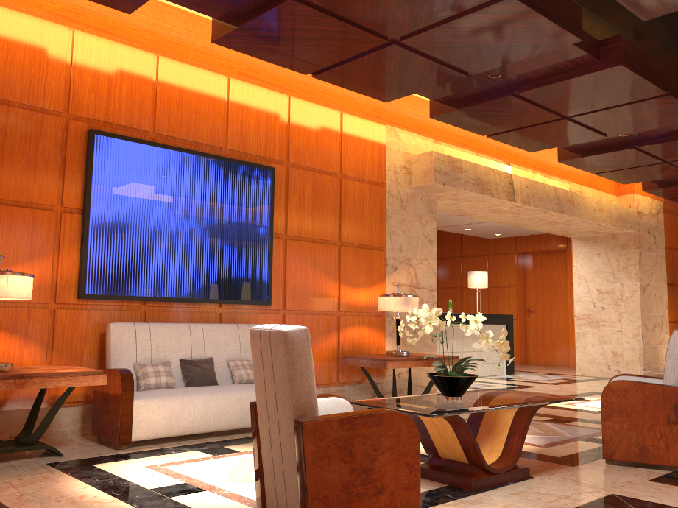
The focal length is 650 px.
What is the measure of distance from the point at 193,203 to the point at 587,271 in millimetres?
9469

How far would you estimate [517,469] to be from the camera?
165 inches

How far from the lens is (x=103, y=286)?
5.52m

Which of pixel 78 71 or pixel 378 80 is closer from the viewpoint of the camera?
pixel 78 71

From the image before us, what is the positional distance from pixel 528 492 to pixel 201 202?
3866 millimetres

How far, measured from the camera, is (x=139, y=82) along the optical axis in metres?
5.92

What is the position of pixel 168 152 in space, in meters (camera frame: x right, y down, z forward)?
(-1.59, -0.94, 6.02)

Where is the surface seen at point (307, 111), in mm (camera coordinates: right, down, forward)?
(-358, -1609, 7321)

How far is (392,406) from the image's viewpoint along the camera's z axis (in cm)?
386

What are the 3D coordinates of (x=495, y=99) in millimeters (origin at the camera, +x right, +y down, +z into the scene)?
(1617, -1607, 6759)

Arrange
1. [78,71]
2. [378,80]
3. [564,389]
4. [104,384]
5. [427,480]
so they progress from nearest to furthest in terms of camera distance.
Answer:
1. [427,480]
2. [104,384]
3. [78,71]
4. [378,80]
5. [564,389]

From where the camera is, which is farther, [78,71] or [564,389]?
[564,389]

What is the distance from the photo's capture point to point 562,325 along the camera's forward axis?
15235 mm

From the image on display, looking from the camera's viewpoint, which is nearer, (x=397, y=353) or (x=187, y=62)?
(x=187, y=62)

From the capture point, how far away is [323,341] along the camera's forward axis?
727 cm

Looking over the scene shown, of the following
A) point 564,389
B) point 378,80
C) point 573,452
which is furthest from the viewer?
point 564,389

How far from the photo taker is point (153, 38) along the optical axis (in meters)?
6.07

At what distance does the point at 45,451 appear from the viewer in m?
4.76

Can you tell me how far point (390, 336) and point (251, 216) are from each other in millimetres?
2545

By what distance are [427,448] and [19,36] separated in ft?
14.7

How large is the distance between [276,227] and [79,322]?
89.9 inches

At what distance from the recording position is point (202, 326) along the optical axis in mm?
5938

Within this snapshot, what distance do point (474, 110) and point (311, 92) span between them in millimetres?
1837
